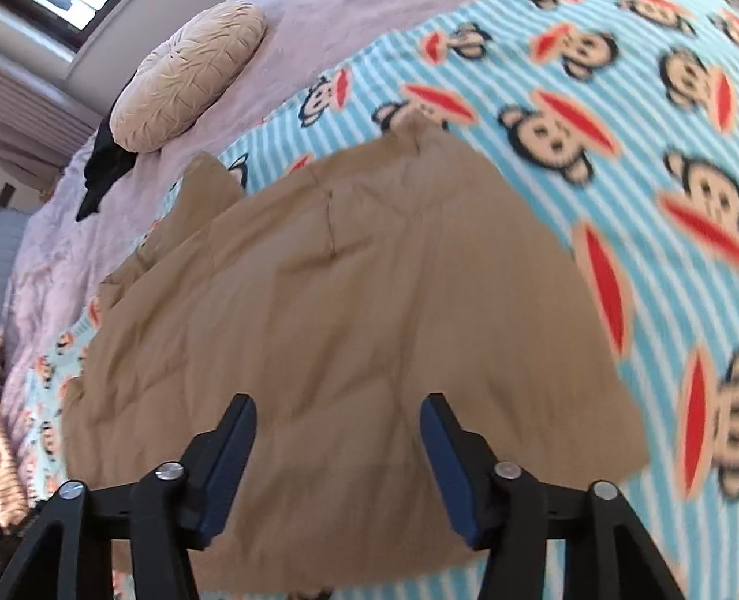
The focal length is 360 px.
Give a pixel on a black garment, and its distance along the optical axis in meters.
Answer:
(107, 161), 0.615 meters

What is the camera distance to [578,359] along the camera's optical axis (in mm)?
134

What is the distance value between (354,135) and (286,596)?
0.370m

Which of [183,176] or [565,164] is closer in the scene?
[565,164]

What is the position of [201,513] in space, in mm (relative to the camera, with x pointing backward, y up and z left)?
(-61, -47, 36)

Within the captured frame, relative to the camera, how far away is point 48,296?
0.725 m

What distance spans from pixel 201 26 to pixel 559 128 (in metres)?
0.566

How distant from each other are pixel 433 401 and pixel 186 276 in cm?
19.8

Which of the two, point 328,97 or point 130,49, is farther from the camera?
point 130,49

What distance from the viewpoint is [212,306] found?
20.6cm

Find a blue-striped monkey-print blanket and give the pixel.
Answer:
(693, 206)

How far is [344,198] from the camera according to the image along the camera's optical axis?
20.1cm

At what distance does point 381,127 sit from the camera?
0.885 feet

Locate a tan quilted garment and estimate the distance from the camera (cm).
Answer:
[335, 334], 16.8 cm

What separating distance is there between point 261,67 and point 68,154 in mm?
1689

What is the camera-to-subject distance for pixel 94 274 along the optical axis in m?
0.506

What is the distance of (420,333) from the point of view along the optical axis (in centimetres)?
15.9

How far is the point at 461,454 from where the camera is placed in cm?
8.5

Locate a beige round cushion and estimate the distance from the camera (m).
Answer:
[185,74], 0.408 m

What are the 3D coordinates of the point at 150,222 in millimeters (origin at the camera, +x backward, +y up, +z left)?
(-428, 114, 308)
